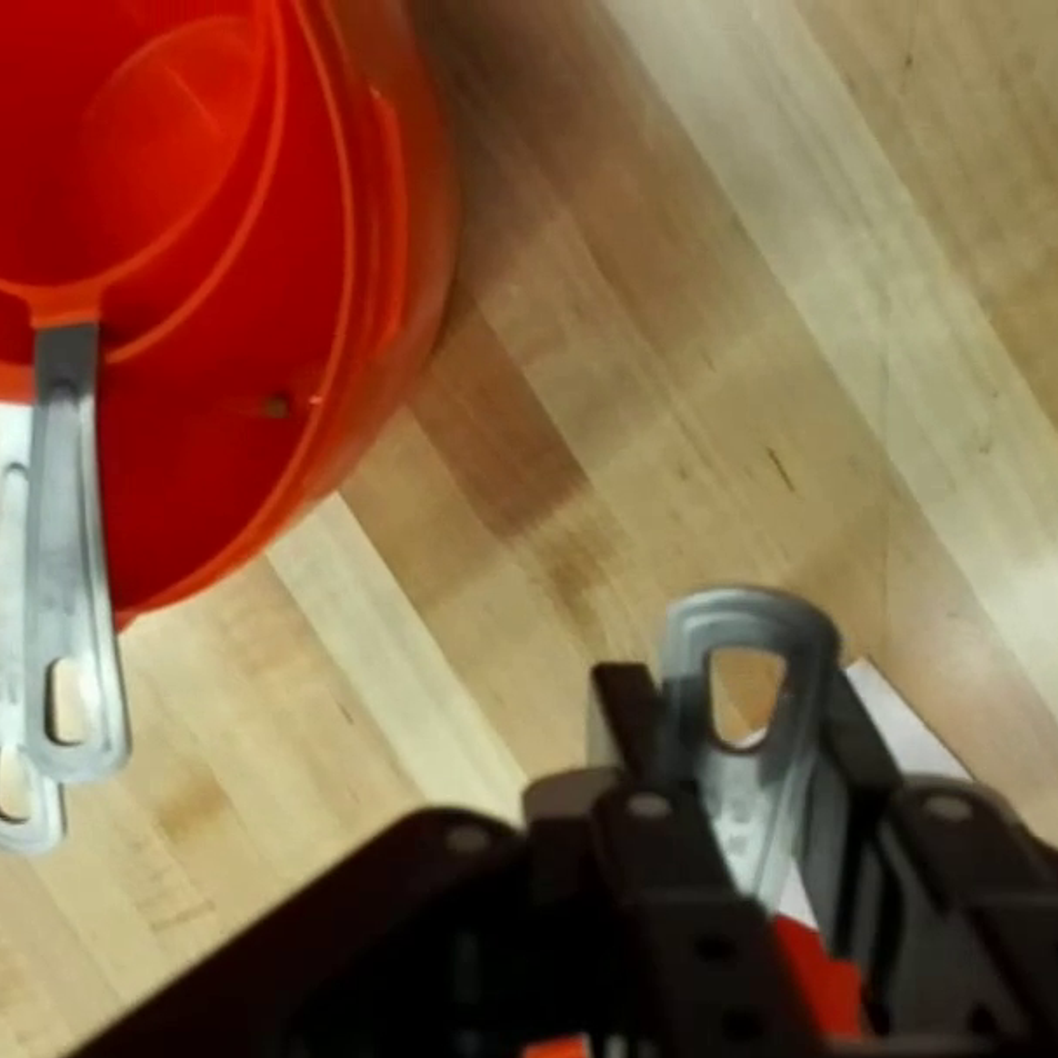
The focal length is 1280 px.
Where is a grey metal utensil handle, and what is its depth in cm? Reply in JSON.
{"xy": [68, 572], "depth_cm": 20.6}
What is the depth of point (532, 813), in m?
0.138
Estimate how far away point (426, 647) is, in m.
0.290
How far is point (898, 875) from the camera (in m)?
0.128
